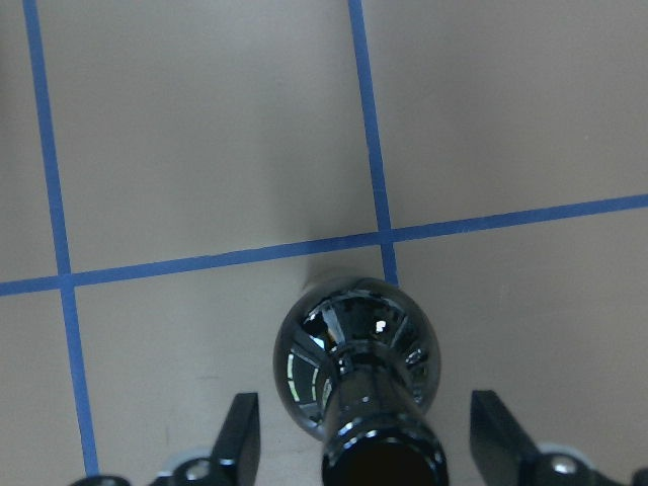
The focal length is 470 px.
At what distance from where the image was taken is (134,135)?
0.350m

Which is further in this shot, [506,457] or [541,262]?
[541,262]

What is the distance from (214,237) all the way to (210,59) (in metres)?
0.134

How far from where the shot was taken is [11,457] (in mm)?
348

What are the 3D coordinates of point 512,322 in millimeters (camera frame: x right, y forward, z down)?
(140, 355, 61)

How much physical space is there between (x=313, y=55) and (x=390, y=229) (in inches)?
5.64

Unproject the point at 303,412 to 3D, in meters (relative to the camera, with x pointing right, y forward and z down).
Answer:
(-0.010, 0.187, 0.068)

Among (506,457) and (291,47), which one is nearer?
(506,457)

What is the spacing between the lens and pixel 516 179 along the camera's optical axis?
354mm

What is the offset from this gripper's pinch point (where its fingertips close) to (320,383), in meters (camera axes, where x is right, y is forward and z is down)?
(-0.015, 0.012, -0.006)

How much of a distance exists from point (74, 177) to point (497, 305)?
1.089 ft

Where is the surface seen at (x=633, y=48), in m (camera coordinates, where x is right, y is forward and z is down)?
(0.233, 0.356, -0.148)

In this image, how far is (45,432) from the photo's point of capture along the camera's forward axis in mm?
349

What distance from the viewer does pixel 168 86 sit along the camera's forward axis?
351mm

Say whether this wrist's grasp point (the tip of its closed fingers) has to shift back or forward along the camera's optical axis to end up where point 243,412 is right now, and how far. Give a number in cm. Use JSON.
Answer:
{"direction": "back", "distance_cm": 2.3}

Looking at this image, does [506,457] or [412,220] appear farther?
[412,220]

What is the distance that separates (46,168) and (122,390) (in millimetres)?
175

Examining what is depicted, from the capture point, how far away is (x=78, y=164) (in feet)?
1.147

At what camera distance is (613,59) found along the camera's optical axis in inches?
13.99

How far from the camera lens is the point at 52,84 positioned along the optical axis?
1.146 ft

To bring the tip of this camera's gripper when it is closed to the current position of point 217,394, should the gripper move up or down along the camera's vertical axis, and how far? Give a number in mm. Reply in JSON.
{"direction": "down", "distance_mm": 56}

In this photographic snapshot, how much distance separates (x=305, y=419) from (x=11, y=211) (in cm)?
29.4

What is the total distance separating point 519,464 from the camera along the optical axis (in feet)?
0.372

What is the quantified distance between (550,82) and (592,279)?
6.04 inches

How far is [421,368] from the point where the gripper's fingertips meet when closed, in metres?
0.044
